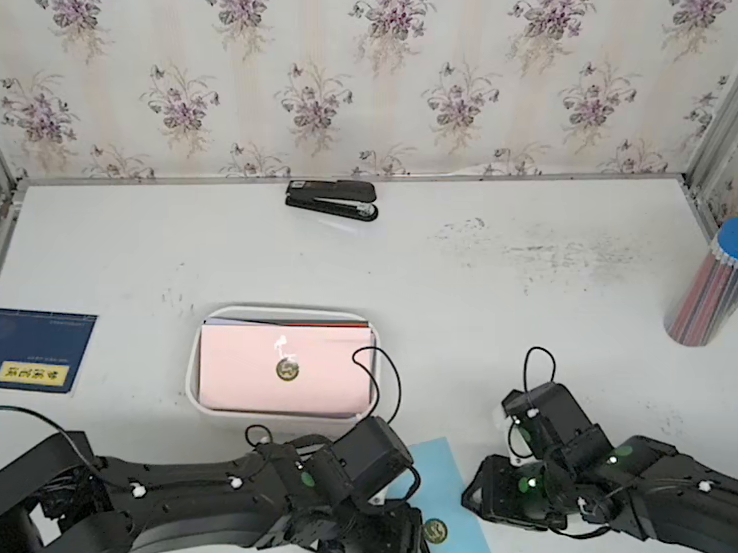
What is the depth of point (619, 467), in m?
0.64
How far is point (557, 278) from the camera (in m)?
1.11
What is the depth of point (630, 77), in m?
1.15
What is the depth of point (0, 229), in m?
1.22
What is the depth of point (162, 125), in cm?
119.1
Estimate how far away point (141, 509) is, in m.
0.48
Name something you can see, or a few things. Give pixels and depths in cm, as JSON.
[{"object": "black stapler", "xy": [355, 198], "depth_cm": 118.6}]
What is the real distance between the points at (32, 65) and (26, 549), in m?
0.83
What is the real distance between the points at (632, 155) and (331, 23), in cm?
57.7
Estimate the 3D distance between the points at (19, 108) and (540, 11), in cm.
80.9
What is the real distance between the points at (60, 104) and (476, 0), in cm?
65.6
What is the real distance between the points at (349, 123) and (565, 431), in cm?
65.2
